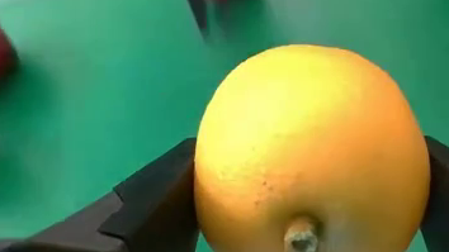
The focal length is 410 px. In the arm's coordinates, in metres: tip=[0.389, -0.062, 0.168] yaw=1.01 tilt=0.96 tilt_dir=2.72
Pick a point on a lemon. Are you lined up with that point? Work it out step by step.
Lemon: pixel (311, 171)
Where the gripper would land if lowered vertically: (308, 160)
Offset right in the picture ≈ 0.003 m
Offset up in the picture ≈ -0.016 m
Picture right, in the arm's axes = (cos(yaw), sin(yaw)) = (cos(1.01), sin(1.01)) = (0.532, 0.847)
Picture up, in the arm's axes = (-sin(yaw), cos(yaw)) = (-0.847, 0.532)
Move = offset right * picture right + offset up * picture up = 0.003 * (0.532, 0.847) + (-0.016) * (-0.847, 0.532) = (0.015, -0.006) m
Goal = tip + move = (0.389, -0.062) + (0.015, -0.006) = (0.404, -0.068) m
Distance to move = sqrt(0.015^2 + (-0.006)^2) = 0.016 m
Lined up (within 0.02 m)? 0.016 < 0.02, so yes
